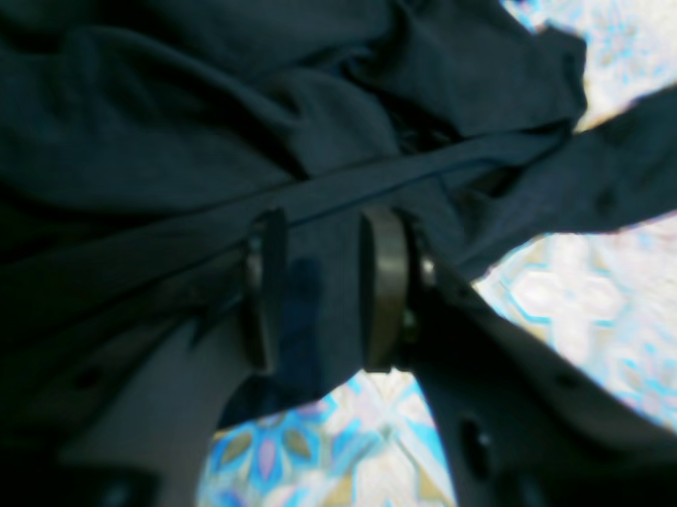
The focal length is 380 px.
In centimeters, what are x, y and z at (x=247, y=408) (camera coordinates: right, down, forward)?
(-4.4, 7.5, 18.5)

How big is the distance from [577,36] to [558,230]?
5.89 inches

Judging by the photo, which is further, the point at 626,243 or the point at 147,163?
the point at 626,243

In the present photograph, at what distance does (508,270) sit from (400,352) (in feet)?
0.544

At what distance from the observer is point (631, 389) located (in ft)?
0.797

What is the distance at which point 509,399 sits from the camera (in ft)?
0.207

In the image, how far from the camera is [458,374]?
79 mm

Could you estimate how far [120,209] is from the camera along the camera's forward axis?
0.169 metres

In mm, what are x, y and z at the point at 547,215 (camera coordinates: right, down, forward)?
(131, -24, 241)

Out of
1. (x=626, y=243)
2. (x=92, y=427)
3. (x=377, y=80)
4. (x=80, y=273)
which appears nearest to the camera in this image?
(x=92, y=427)

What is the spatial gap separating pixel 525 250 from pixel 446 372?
0.186 metres

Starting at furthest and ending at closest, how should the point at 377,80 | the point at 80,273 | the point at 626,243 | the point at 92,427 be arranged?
the point at 626,243 → the point at 377,80 → the point at 80,273 → the point at 92,427

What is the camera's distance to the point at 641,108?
11.00 inches

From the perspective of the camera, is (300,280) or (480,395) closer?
(480,395)

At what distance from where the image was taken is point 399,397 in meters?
0.202

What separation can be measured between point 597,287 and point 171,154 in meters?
0.266

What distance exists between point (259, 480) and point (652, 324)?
0.267 meters

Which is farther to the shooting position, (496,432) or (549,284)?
(549,284)

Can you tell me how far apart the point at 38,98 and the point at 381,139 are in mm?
162

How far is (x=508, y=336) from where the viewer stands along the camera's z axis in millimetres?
69

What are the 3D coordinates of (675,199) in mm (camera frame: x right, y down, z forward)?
(241, -39, 273)

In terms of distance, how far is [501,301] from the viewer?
0.756 ft

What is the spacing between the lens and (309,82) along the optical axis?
0.198 m
